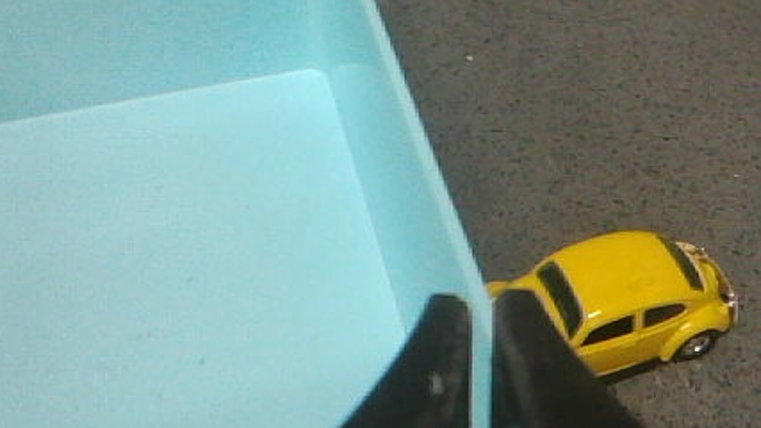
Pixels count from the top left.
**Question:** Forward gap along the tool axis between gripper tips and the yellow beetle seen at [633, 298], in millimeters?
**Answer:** About 175 mm

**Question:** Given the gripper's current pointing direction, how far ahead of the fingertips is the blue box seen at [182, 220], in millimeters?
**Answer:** About 244 mm

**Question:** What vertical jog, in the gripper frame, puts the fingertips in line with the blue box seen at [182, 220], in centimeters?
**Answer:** 8.8 cm down

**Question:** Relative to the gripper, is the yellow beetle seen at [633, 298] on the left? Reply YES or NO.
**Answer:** NO

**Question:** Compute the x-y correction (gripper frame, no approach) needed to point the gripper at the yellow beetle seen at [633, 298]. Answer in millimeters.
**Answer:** 58 mm right; 88 mm down

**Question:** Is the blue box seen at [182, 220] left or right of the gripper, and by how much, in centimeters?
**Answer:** 12.2 cm left

